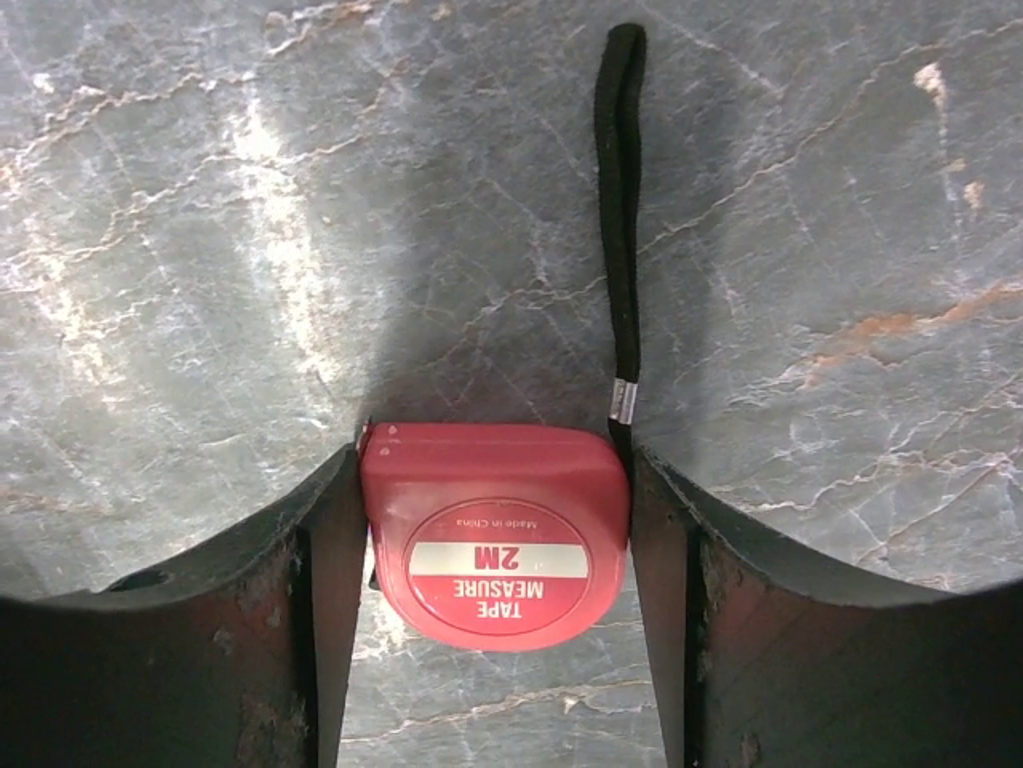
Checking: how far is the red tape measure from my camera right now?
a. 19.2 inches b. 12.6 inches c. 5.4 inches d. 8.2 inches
c

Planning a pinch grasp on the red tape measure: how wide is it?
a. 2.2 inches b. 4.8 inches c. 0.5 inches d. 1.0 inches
a

